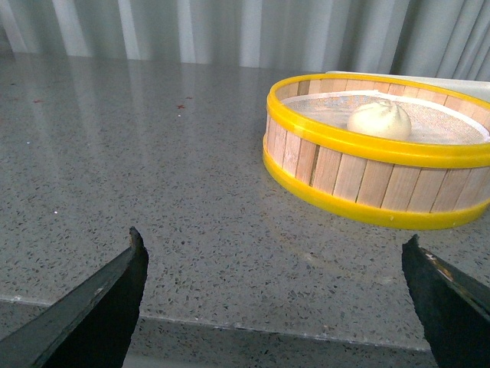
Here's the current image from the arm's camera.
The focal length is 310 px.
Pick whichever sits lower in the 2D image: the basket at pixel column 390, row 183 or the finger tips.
the finger tips
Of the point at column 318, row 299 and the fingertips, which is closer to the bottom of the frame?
the point at column 318, row 299
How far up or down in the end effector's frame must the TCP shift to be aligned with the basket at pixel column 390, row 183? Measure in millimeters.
down 33
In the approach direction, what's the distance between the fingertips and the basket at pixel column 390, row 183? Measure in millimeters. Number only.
107
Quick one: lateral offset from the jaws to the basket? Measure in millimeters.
right 93
